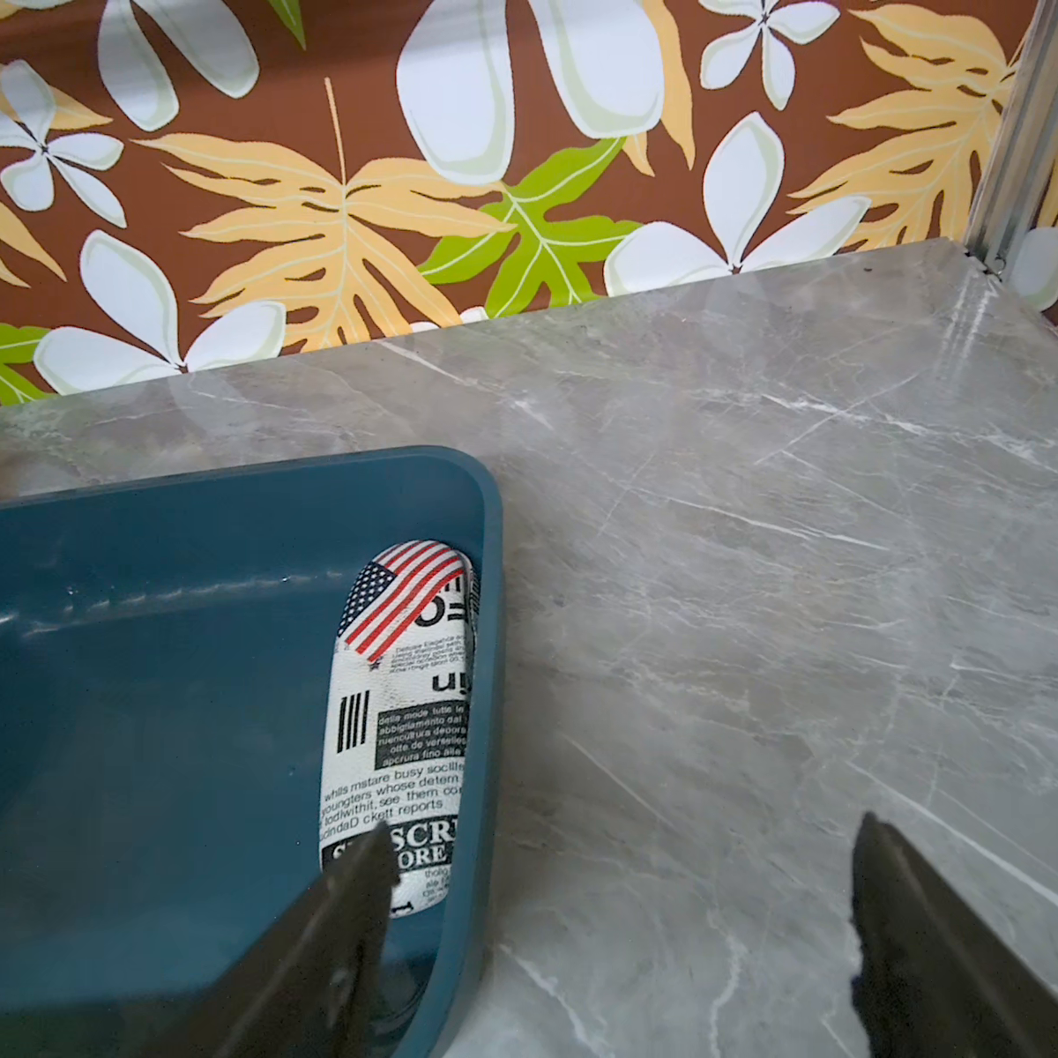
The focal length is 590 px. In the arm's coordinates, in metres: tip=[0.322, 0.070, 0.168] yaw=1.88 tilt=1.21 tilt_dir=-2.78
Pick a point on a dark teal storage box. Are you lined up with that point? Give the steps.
Dark teal storage box: at (50, 670)
Spot straight below the gripper: (667, 1002)
Error right in the picture ≈ -0.324 m
Error up in the picture ≈ 0.132 m
Picture right, in the arm's axes = (cos(yaw), sin(yaw)) = (cos(1.88), sin(1.88)) = (-0.304, 0.953)
Picture up, in the arm's axes = (-sin(yaw), cos(yaw)) = (-0.953, -0.304)
Move = error right · picture right + error up · picture up = -0.324 · (-0.304, 0.953) + 0.132 · (-0.953, -0.304) = (-0.027, -0.349) m
New position = tip + move = (0.322, 0.070) + (-0.027, -0.349) = (0.295, -0.279) m
Distance to move = √((-0.027)² + (-0.349)²) = 0.350 m
Lined up (within 0.02 m)? 0.350 ≥ 0.02, so no
